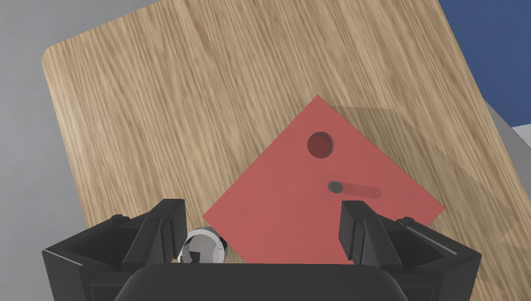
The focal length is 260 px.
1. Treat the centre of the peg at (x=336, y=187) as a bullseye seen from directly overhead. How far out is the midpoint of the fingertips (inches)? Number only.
1.9
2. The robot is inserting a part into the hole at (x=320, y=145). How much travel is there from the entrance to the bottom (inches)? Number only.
0.9
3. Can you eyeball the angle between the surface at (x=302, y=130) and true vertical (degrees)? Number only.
90
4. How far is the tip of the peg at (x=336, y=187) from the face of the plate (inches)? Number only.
0.5
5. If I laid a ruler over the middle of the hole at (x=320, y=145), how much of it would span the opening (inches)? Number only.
0.8
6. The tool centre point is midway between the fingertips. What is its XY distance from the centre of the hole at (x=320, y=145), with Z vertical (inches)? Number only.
2.3
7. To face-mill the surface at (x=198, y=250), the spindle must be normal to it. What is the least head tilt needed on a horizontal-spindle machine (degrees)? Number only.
90
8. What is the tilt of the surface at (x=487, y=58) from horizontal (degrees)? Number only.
90
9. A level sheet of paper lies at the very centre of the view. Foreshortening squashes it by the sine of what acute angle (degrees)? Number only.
83
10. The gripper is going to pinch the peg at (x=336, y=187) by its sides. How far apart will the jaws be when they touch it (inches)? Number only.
0.3
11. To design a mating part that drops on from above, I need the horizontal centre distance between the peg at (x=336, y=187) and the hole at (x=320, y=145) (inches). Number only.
1.2
